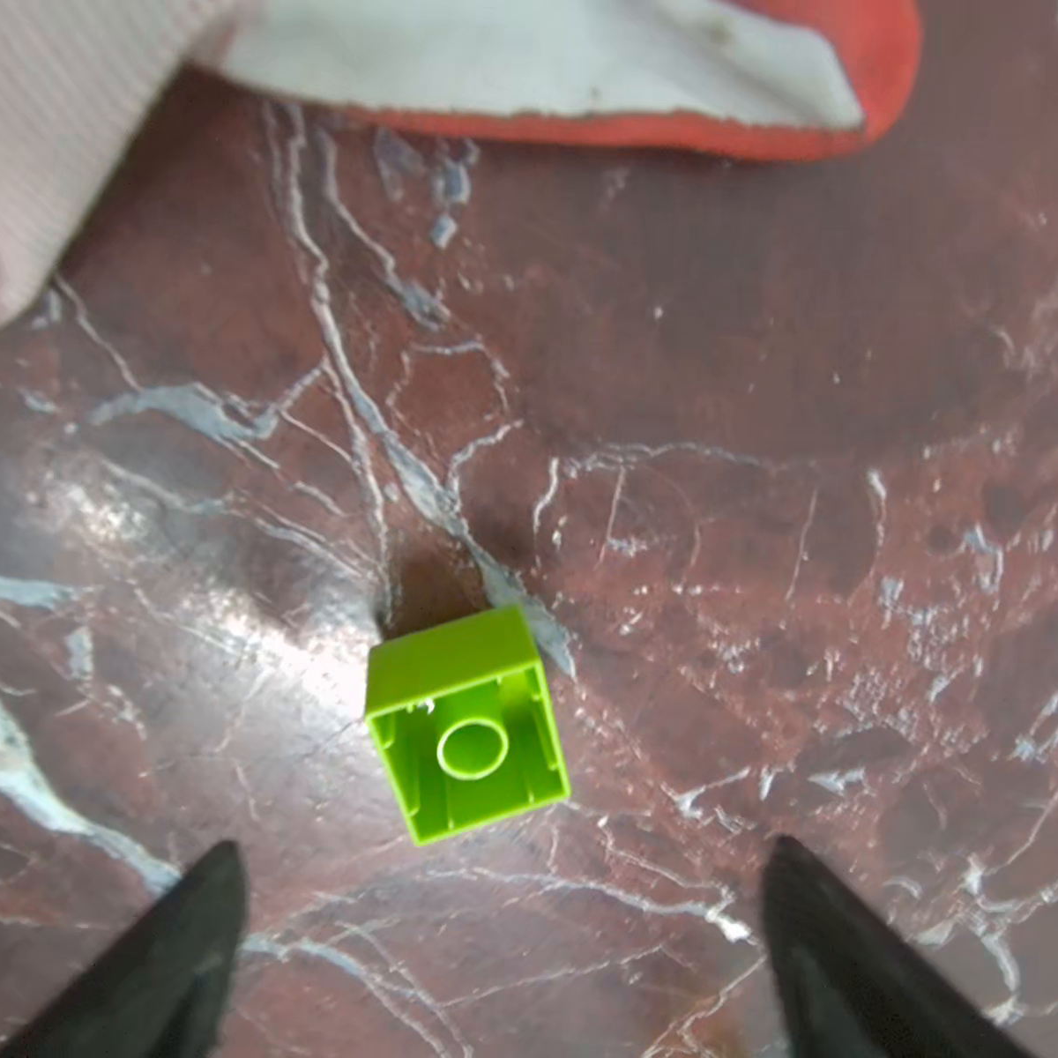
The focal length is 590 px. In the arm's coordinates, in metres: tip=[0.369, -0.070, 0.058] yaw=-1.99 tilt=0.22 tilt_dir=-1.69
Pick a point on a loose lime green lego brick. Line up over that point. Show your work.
Loose lime green lego brick: pixel (470, 724)
Going straight down, the gripper lands at: (482, 767)
Error right in the image: about -0.001 m
Error up in the image: about 0.005 m
Image right, in the arm's axes = (cos(yaw), sin(yaw)) = (cos(-1.99), sin(-1.99)) = (-0.407, -0.913)
Image up, in the arm's axes = (-sin(yaw), cos(yaw)) = (0.913, -0.407)
Move = error right * image right + error up * image up = -0.001 * (-0.407, -0.913) + 0.005 * (0.913, -0.407) = (0.005, -0.001) m
Target = tip + move = (0.369, -0.070) + (0.005, -0.001) = (0.374, -0.071) m
Distance to move = sqrt(0.005^2 + (-0.001)^2) = 0.005 m
Lined up before the move (within 0.02 m)? 0.005 < 0.02, so yes
